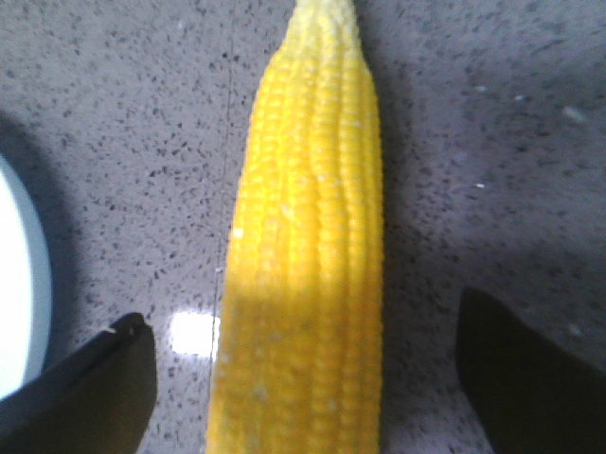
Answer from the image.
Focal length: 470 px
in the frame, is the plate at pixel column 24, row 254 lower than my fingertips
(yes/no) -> No.
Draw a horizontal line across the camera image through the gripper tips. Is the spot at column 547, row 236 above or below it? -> Above.
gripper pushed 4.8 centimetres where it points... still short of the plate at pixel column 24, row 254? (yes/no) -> Yes.
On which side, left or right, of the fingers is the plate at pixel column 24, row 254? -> Left.
